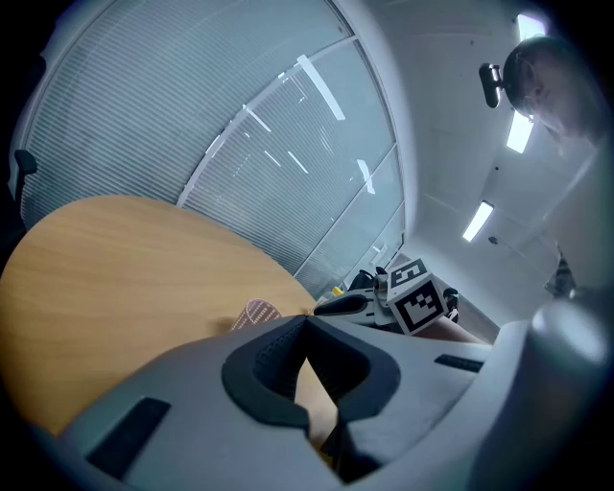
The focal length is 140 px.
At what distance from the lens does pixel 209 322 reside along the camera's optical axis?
0.249 metres

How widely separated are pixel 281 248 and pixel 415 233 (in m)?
3.826

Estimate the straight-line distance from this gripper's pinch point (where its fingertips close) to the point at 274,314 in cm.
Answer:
22.0

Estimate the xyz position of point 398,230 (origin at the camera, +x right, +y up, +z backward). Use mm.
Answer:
(1845, 310, -2593)

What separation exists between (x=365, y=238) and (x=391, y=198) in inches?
26.30

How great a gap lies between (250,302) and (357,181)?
4.374ft

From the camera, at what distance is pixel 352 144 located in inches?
38.54

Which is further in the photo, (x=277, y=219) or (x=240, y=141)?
(x=277, y=219)

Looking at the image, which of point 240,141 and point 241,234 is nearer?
point 240,141

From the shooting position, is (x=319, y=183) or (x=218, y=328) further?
(x=319, y=183)

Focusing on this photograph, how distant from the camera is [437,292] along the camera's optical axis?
0.438 ft

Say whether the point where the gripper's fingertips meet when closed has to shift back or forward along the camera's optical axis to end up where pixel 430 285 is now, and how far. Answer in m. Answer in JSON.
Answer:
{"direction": "forward", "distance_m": 0.026}

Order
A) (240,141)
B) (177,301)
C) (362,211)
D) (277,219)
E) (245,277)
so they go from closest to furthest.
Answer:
(177,301) → (245,277) → (240,141) → (277,219) → (362,211)

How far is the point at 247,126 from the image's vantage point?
579 millimetres

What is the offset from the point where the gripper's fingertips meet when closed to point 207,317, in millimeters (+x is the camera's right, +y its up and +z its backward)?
(-217, -100, -146)

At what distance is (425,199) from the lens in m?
2.624

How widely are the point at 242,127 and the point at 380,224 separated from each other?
6.492 feet

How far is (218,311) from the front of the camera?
29.2cm

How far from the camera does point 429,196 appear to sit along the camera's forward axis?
243.4 cm

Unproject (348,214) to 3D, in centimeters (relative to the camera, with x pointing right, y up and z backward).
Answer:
(42.8, 31.9, -139.7)

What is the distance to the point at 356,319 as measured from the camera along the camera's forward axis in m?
0.191

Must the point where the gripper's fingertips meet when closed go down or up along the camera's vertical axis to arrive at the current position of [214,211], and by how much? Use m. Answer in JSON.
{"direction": "up", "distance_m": 0.249}

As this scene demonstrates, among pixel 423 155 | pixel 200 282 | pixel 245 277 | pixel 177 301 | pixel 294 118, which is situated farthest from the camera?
pixel 423 155

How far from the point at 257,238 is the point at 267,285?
50.5cm

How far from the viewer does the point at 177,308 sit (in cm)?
21.9

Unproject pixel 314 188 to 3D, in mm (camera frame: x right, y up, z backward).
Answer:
(61, 426, -1024)

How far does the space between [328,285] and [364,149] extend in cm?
168.2
